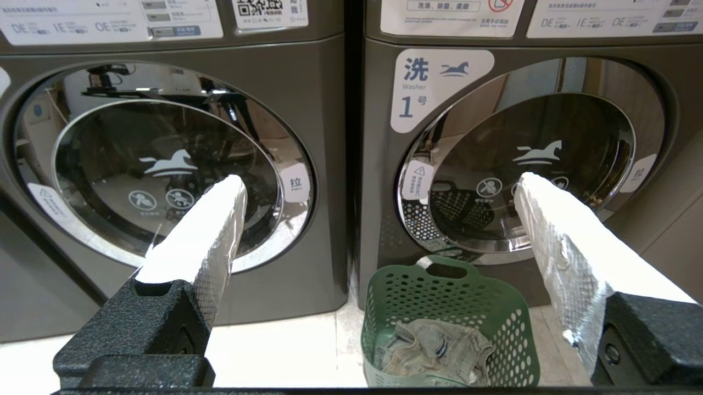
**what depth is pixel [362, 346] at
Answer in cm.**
about 83.2cm

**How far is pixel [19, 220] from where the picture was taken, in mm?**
about 784mm

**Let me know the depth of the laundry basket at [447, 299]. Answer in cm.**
about 95.3cm

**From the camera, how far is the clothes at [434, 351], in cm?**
about 96.1cm

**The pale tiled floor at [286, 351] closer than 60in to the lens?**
yes

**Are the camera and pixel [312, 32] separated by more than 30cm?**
yes

